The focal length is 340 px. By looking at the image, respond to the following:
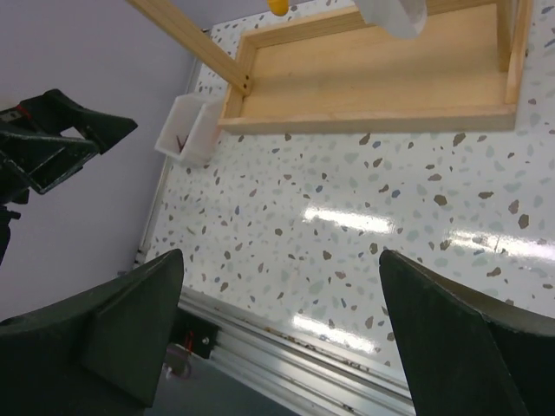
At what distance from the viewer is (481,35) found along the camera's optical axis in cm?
55.0

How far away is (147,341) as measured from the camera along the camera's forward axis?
0.120 metres

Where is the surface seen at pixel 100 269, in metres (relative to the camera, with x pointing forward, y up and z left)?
(0.886, -0.146, 0.482)

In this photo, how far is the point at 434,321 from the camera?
0.336ft

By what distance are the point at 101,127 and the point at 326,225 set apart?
39.3 cm

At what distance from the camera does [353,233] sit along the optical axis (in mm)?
601

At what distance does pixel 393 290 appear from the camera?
13.6 centimetres

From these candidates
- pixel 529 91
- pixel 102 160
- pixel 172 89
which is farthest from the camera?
pixel 172 89

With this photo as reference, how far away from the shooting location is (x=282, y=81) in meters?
0.761

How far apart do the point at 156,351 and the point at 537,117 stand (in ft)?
1.910

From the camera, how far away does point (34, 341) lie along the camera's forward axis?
68mm

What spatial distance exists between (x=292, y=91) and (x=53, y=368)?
0.731 meters

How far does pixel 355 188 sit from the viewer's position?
0.616m

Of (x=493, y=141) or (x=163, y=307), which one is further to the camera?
(x=493, y=141)

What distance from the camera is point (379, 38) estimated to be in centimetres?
65.1

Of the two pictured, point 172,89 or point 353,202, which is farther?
point 172,89

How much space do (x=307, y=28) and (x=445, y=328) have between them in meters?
0.752

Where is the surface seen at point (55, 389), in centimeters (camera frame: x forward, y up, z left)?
(7.5, -3.9, 5.1)

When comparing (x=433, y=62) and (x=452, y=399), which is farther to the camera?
(x=433, y=62)

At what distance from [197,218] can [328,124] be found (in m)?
0.387

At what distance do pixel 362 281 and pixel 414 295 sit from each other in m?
0.471

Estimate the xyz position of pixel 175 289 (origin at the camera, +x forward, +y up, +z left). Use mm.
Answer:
(147, -33, 47)

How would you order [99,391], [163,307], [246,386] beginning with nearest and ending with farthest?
[99,391]
[163,307]
[246,386]
